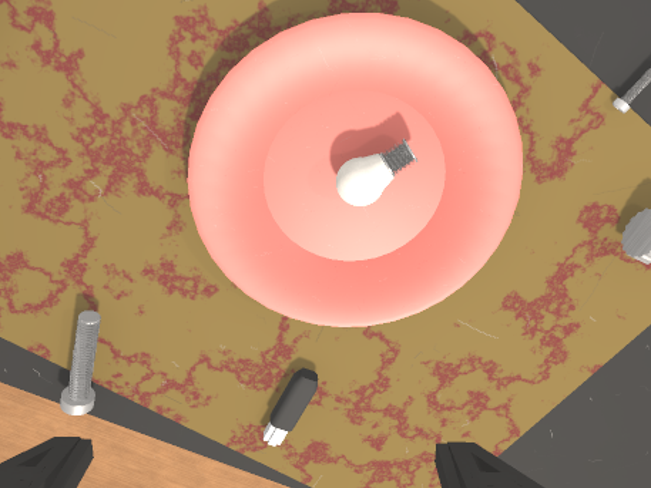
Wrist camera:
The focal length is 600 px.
how far away is the bolt at pixel [81, 366] from the camera in this shot
Report lengths in cm. Tell me briefly.
33.5cm, roughly.

Work out how far the plate at pixel [329, 121] is from the camera's viewpoint. Report lengths in cm. Tell me briefly.
It's 29.0cm away.

Who is nearer to the camera, the plug at pixel [291, 406] or the bulb at pixel [372, 174]? Tell me briefly.
The bulb, I think.

Can you tell how far pixel [553, 164] is from the camera in cm? Tell me briefly.
About 31.2cm.

The plug at pixel [291, 406] and the bulb at pixel [372, 174]: distance in cm? Tell me briefly.
About 15.8cm apart.

Under 70cm from the camera, pixel [245, 374]?
yes

Which is farther from the spot the photo was taken from, pixel [50, 71] or pixel [503, 323]? Tell me briefly.
Pixel [503, 323] lies farther out.

